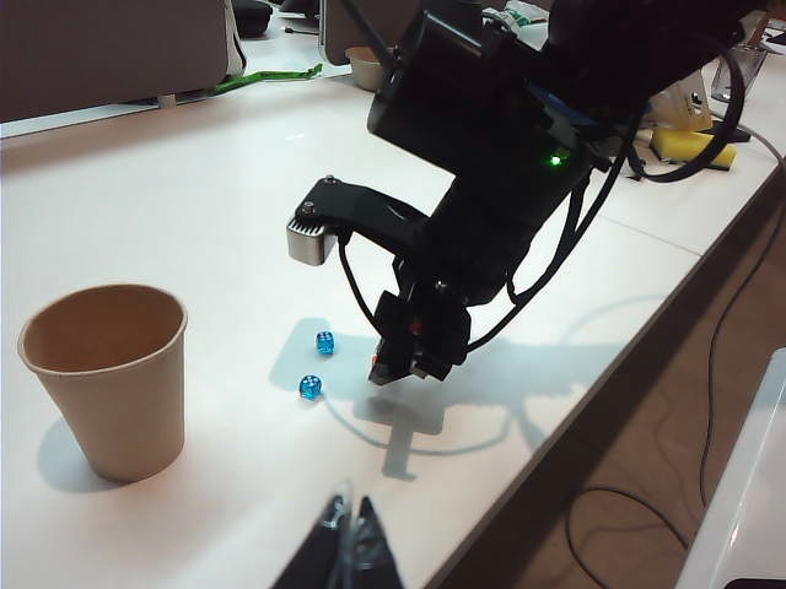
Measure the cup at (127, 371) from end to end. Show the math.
Real size ≈ 10.7 cm
Endpoints: (76, 292), (179, 452)
Size in the image = √((179 - 76)² + (452 - 292)²) = 190 px
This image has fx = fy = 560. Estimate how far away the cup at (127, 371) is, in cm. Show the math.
Distance = focal length · real size / size in the image = 560 · 10.7 / 190 = 31.5 cm
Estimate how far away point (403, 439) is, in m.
0.360
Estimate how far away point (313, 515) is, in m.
0.310
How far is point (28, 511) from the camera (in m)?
0.295
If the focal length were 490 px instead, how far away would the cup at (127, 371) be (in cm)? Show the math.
Distance = focal length · real size / size in the image = 490 · 10.7 / 190 = 27.6 cm
